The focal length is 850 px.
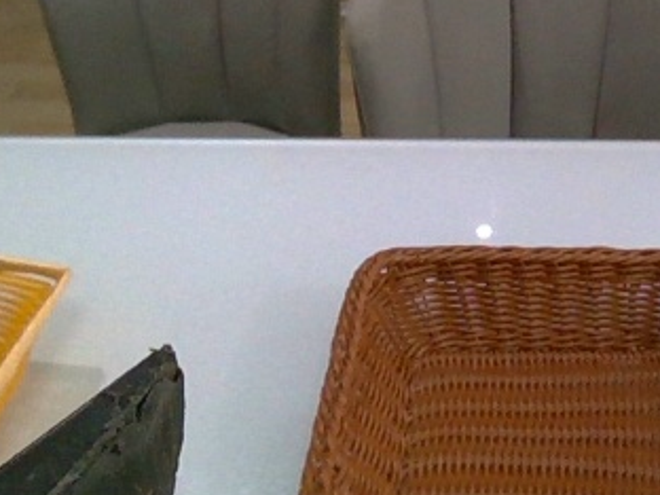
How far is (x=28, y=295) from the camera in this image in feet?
1.918

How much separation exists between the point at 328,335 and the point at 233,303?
0.261 feet

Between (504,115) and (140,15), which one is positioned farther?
(140,15)

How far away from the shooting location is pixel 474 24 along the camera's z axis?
101.9cm

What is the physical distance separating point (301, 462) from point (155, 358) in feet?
1.384

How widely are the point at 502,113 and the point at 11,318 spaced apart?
2.232 ft

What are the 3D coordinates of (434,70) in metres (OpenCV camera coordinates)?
(0.131, -0.222, 1.044)

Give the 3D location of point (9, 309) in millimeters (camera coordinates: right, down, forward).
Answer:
(-206, 40, 590)

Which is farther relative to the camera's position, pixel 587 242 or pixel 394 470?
pixel 587 242

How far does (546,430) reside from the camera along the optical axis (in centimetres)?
49.9

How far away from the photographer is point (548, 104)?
105.9 centimetres

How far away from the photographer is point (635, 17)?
981mm

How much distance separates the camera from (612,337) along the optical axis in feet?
1.785

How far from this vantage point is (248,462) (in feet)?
1.682

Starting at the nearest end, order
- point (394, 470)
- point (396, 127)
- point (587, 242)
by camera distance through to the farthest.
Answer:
point (394, 470) → point (587, 242) → point (396, 127)

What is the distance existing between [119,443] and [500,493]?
41.6cm

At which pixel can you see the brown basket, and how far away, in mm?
(559,479), 472 mm

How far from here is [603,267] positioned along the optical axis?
52.5 cm
